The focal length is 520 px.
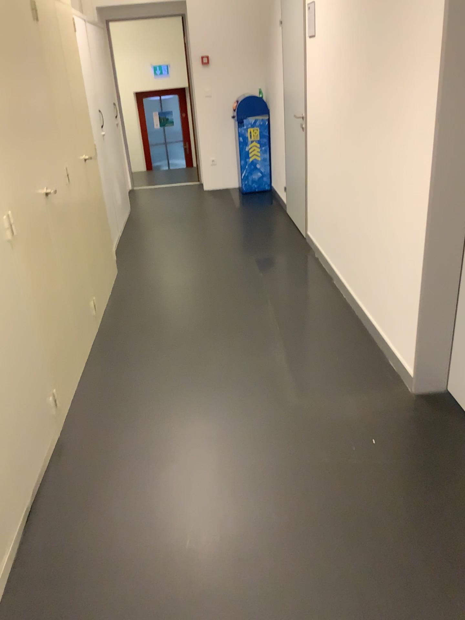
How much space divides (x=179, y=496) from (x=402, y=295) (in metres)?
1.33

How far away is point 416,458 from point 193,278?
227 cm

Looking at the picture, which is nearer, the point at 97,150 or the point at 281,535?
the point at 281,535

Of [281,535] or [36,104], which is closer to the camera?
[281,535]

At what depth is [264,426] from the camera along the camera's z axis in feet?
7.44

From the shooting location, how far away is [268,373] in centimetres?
266

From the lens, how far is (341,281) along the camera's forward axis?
138 inches

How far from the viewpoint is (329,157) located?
357 centimetres

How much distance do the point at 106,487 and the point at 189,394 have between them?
0.65 meters

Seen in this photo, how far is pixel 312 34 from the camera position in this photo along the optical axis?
360cm

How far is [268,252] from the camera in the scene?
14.3ft

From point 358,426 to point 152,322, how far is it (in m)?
1.53

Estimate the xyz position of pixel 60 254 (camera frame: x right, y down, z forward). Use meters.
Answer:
(-0.83, -0.24, 2.51)

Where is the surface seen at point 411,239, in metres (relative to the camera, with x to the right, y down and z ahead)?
(0.78, -0.27, 2.23)

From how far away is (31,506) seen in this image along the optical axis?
1.92 meters

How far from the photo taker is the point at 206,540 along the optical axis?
174cm

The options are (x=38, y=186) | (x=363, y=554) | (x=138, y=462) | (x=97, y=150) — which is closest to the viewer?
(x=363, y=554)

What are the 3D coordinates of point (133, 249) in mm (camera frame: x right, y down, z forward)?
(-877, -480, 4609)

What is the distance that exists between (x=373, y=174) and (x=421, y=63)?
77cm

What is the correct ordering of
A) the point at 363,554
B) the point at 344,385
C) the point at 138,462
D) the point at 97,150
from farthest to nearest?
the point at 97,150
the point at 344,385
the point at 138,462
the point at 363,554

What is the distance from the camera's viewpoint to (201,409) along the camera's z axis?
241 cm

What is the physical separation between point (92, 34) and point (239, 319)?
2.93m

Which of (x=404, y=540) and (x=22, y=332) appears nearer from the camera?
(x=404, y=540)
